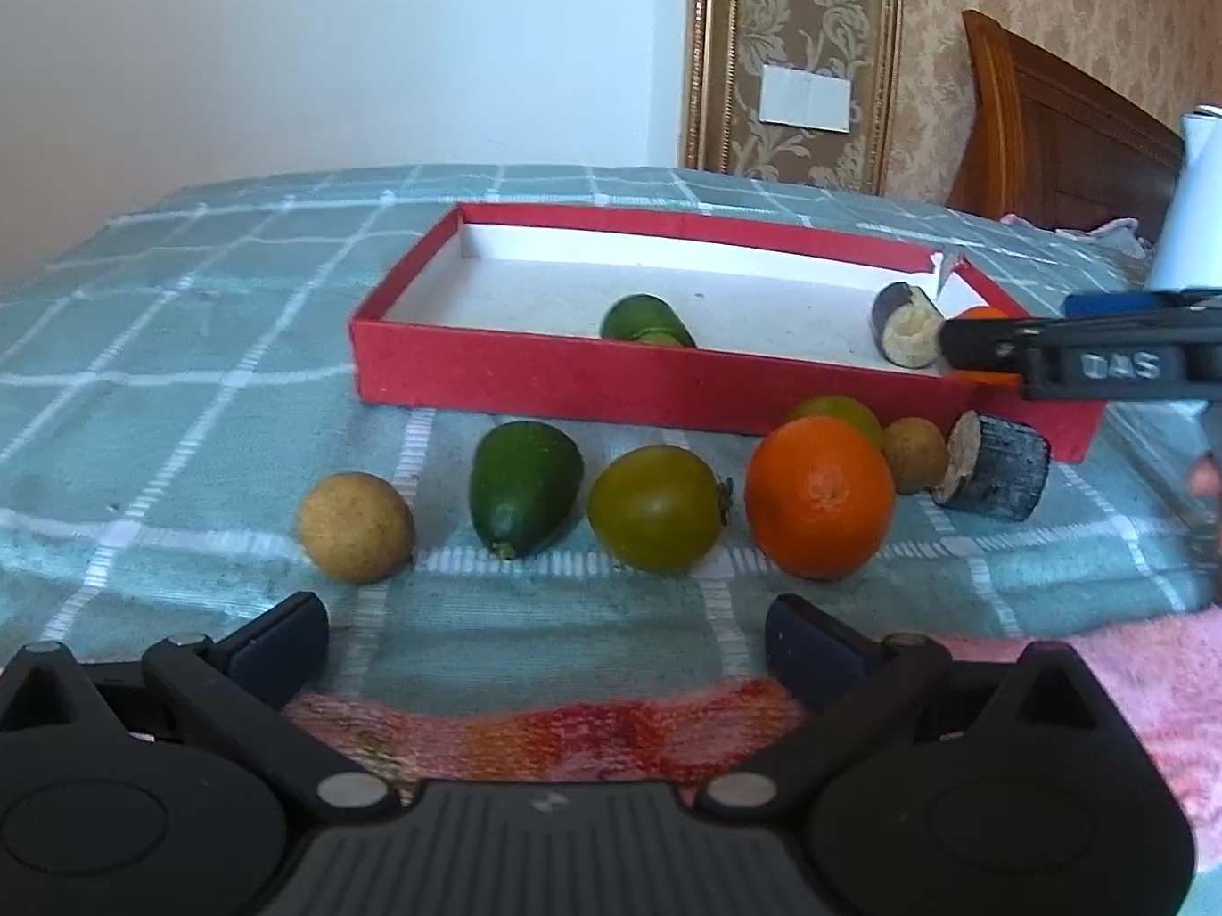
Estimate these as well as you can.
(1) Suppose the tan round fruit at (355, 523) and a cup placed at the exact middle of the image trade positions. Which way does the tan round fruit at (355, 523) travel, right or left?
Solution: Right.
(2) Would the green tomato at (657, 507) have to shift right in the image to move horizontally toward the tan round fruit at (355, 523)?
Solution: No.
